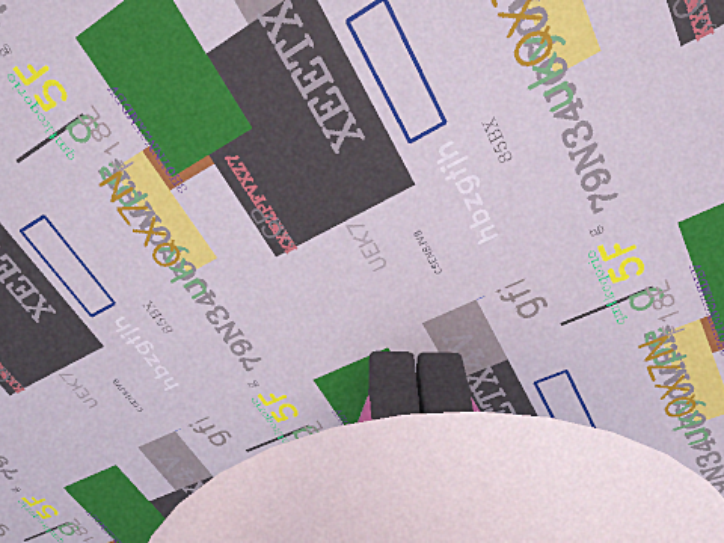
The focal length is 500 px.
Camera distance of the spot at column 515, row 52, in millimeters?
About 85 mm

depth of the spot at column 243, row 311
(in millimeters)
About 112 mm

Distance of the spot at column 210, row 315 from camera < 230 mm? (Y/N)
Y

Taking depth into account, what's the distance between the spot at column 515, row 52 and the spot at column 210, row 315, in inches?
About 3.2 in

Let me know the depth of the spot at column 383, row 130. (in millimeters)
About 93 mm

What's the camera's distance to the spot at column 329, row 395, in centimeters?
About 11.8 cm

